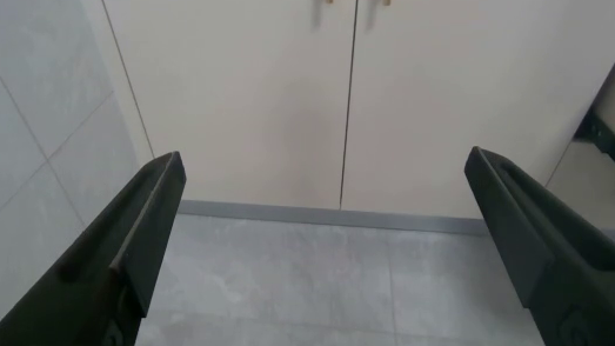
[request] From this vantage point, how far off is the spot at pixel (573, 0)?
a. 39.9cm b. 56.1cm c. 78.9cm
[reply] b
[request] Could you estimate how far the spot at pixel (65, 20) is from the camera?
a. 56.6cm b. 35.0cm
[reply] a
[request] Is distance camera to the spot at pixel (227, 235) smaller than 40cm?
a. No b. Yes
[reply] a
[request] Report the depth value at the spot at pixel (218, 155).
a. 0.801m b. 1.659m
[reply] a
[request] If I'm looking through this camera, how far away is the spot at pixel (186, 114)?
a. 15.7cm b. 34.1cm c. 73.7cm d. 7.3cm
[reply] c
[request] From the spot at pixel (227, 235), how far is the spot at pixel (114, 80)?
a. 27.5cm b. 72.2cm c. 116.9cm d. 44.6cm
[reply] d
